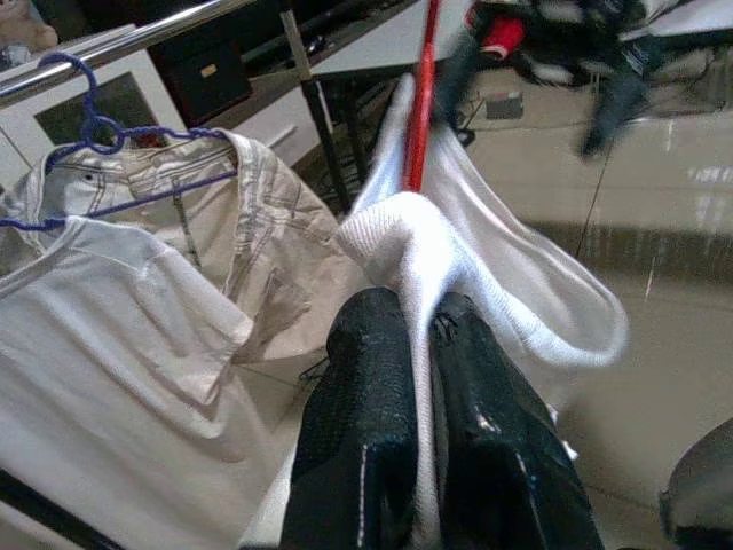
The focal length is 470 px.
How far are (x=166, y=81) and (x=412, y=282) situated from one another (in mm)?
1277

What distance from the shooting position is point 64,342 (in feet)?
1.575

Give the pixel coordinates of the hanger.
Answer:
(422, 103)

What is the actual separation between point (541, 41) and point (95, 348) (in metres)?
0.504

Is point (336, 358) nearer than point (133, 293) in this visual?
Yes

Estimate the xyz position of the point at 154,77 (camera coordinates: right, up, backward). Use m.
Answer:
(-0.503, 0.469, -1.058)

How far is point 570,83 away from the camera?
276 mm

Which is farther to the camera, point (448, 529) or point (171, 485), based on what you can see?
point (171, 485)

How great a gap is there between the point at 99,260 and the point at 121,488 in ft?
1.062

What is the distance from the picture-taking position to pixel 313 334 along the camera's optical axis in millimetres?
756

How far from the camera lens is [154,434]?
0.569 metres

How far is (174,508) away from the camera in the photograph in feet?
2.080

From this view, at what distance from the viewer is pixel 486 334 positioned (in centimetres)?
7.5

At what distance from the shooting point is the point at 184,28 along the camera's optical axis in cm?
61.7

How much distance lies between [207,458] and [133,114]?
0.829 metres

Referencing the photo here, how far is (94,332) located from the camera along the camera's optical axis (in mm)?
487

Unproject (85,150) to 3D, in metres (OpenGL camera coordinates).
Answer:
(-0.337, 0.152, -0.538)

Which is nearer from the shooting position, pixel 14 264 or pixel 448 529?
pixel 448 529
